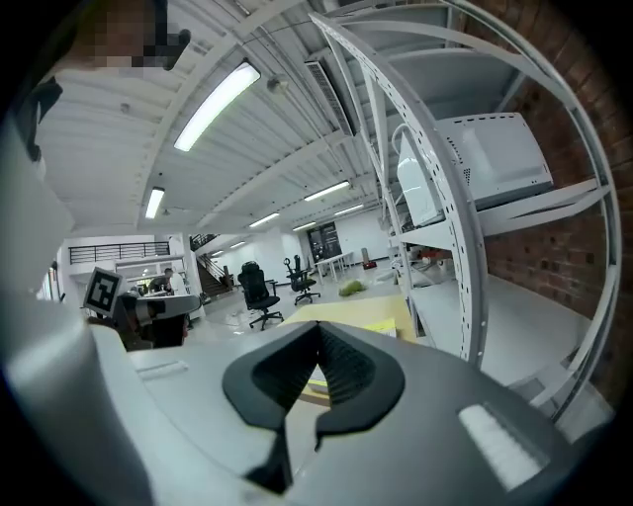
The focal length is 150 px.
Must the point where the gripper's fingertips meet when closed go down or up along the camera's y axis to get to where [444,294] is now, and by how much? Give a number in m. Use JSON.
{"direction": "down", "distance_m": 0.227}

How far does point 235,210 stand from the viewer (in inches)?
149.64

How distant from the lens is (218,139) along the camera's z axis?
5.015 ft

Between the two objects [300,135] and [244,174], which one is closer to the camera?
[300,135]

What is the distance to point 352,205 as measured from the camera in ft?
15.389

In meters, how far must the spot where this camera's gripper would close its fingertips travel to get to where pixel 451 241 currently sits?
0.225

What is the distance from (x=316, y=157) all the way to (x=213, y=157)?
5.920 feet

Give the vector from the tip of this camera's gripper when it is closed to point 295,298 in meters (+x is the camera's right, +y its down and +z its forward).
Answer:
(-0.629, 1.213, 3.403)

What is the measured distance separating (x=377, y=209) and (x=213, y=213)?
4954 millimetres

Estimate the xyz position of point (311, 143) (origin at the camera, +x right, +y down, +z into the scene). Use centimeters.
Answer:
(-17.0, -173.0, 218.9)

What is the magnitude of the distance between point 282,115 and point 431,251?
2.768 m

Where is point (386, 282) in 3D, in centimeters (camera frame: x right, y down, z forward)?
(149.2, 79.9, 321.4)

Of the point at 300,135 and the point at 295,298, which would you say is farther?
the point at 295,298

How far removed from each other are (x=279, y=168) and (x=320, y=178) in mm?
1269

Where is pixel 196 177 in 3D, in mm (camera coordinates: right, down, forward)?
(-2195, -1233, 2020)

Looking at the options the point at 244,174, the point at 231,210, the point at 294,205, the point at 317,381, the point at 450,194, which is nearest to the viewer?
the point at 450,194

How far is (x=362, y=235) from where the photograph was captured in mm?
4854

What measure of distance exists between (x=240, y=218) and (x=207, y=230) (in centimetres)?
110.3

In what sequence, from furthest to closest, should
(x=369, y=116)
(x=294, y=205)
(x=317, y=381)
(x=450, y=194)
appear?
(x=294, y=205), (x=369, y=116), (x=317, y=381), (x=450, y=194)

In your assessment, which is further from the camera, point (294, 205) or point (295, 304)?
point (294, 205)

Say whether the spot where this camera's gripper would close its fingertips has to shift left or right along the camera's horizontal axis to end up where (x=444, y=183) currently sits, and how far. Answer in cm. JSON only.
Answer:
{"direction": "right", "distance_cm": 17.0}

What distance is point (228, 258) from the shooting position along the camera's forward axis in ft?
14.959

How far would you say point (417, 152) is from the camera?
276mm

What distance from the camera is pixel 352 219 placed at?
4.891 m

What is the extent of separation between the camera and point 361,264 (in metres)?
4.873

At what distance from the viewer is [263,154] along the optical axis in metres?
2.169

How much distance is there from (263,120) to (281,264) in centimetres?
381.8
